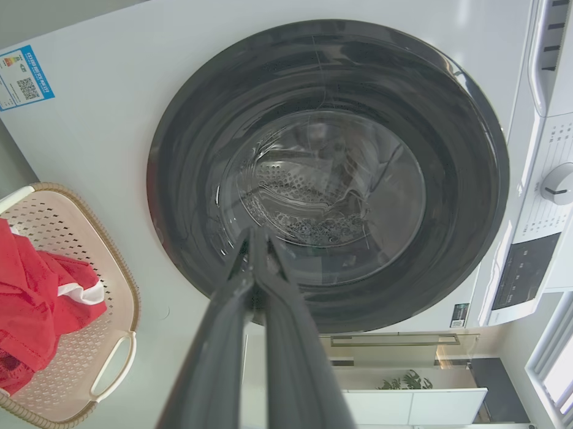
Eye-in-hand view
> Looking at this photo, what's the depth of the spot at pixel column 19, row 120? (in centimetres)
About 38.8 cm.
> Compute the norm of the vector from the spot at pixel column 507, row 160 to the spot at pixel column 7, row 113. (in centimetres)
About 67.3 cm.
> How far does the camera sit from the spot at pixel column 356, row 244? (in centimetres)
About 50.3 cm.
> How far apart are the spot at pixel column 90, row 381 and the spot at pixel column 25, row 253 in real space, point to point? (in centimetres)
About 22.1 cm.
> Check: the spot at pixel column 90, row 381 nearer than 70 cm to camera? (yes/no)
Yes.
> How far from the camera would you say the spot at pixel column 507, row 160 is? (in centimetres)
About 37.8 cm.
